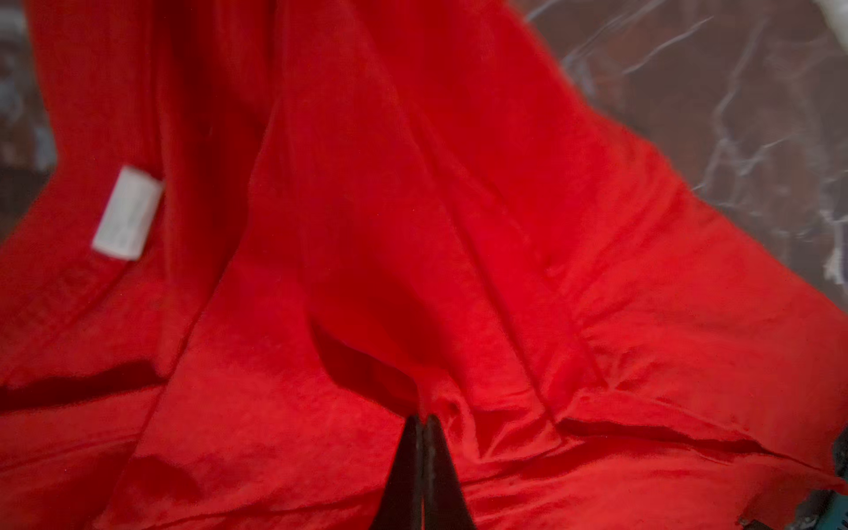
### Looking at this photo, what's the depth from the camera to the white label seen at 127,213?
3.7 inches

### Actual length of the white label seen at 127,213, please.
1.1 inches

